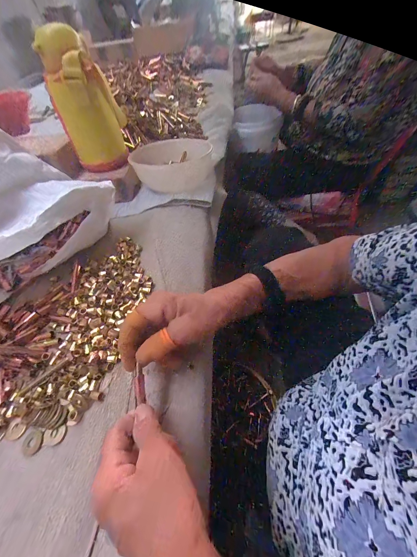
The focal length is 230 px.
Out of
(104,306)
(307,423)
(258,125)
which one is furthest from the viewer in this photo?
(258,125)

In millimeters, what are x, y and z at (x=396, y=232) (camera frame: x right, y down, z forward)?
(208, -52, 253)

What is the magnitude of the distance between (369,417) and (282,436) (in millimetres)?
116

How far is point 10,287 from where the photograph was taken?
33.8 centimetres

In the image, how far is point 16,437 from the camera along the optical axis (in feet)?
0.778

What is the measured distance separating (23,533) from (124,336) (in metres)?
0.177

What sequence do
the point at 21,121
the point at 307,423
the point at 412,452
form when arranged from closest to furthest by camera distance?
the point at 412,452, the point at 307,423, the point at 21,121

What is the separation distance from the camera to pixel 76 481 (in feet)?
0.681

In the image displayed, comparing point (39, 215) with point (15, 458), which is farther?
point (39, 215)

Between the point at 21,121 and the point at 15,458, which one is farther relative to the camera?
the point at 21,121

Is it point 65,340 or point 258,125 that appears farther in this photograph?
point 258,125

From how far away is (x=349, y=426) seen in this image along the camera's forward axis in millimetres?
211

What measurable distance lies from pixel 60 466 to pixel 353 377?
30.4 centimetres

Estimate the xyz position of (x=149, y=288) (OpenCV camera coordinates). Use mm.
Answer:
(-85, 14, 328)

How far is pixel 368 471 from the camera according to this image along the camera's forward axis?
180 millimetres

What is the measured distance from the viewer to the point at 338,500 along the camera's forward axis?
0.597 feet

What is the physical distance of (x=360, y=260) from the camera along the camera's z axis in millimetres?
271

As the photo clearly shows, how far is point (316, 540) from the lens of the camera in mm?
185

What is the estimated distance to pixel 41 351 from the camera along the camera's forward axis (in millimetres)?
285

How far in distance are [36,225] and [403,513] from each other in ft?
1.364

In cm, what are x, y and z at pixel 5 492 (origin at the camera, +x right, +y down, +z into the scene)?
(-18.6, 19.6, 21.1)

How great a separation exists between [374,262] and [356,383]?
0.131m
